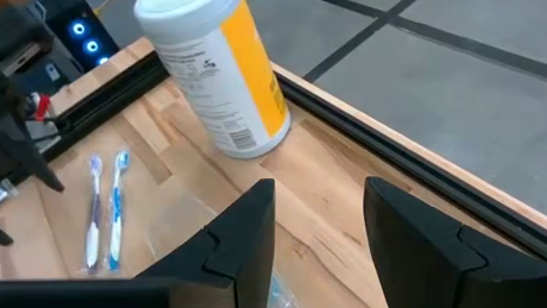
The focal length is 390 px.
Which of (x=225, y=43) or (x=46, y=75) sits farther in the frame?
(x=46, y=75)

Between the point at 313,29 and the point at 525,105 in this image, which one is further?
the point at 313,29

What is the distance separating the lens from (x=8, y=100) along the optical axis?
0.824 ft

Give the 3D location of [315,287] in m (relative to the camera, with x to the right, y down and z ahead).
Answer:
(0.040, 0.125, 0.370)

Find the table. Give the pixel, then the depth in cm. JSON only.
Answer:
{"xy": [321, 237], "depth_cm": 40.0}

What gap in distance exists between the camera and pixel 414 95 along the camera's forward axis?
158.1 centimetres

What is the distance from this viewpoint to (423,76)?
163.1 centimetres

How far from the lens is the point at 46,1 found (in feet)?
6.95

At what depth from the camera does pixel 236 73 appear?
1.300 ft

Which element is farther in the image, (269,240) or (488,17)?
(488,17)

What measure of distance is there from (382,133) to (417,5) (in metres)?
1.80

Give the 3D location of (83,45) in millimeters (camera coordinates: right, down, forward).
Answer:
(-1045, -599, 2141)

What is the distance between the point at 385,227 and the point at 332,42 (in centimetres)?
198.3

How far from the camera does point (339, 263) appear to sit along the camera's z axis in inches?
14.86

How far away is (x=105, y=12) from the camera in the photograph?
10.045 feet

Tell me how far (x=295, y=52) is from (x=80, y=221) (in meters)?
1.65

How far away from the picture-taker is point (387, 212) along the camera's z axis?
0.305ft

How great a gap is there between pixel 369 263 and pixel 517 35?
5.604 feet
